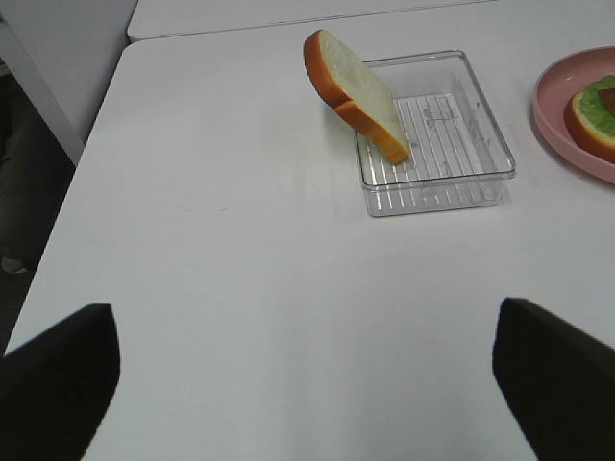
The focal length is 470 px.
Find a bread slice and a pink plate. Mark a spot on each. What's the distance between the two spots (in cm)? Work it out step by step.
Bread slice: pixel (344, 82), depth ~ 43.3 cm
Pink plate: pixel (575, 71), depth ~ 53.0 cm
Gap across the image ~ 26.5 cm
Depth gap = 53.0 - 43.3 = 9.7 cm
Total distance = sqrt(gap across the image**2 + depth gap**2) = sqrt(26.5**2 + 9.7**2) = 28.2 cm
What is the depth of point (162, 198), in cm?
49.1
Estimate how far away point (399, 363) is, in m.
0.36
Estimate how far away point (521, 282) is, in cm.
39.0
